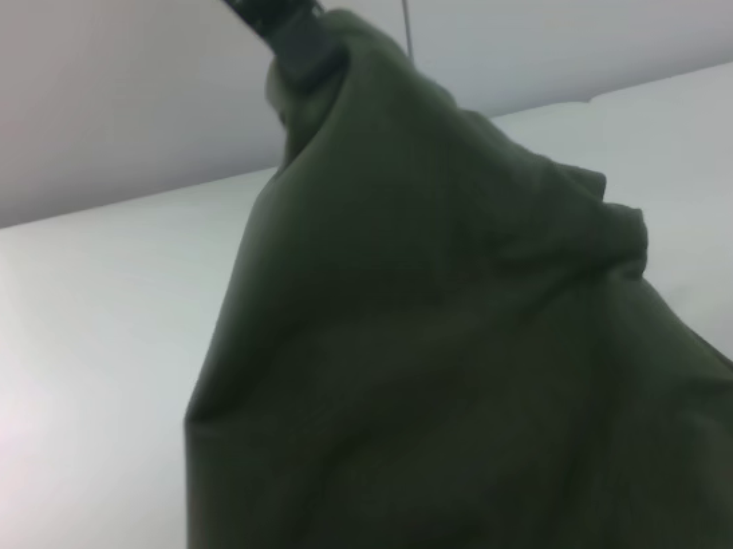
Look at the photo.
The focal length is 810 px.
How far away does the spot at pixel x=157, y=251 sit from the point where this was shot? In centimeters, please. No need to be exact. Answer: Around 58 cm.
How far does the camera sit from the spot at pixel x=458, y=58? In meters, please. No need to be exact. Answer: Around 0.78 m.
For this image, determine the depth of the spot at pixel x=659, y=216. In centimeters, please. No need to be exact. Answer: Around 50 cm.
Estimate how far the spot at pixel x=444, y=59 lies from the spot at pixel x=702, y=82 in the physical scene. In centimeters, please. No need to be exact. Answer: Around 25 cm.
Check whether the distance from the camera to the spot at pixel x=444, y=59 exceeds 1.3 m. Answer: No.
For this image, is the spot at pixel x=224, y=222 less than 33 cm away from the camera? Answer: No.
